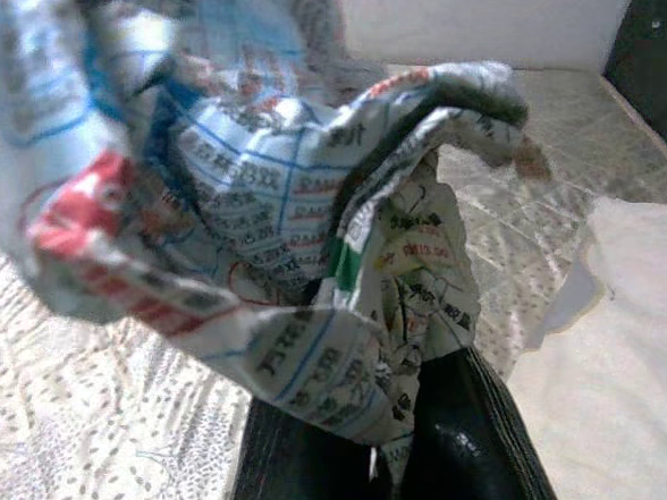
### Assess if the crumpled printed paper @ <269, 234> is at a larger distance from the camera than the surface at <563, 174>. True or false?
false

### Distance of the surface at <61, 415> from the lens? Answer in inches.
17.7

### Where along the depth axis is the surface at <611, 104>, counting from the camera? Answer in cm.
97.3

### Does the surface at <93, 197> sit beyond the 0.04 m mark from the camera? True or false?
true

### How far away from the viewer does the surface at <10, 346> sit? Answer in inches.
20.1

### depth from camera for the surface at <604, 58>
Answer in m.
1.090

